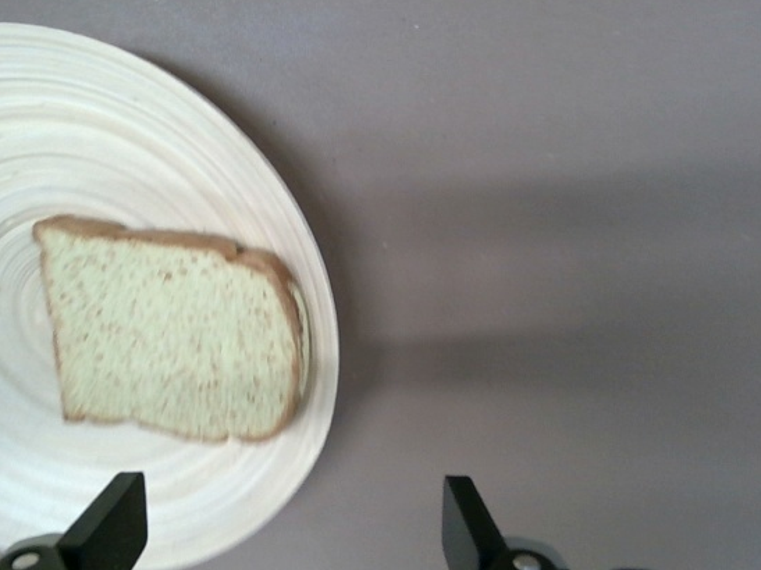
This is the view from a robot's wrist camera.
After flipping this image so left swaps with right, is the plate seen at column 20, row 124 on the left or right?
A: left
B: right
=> B
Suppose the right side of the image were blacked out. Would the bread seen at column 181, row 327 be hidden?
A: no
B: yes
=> A
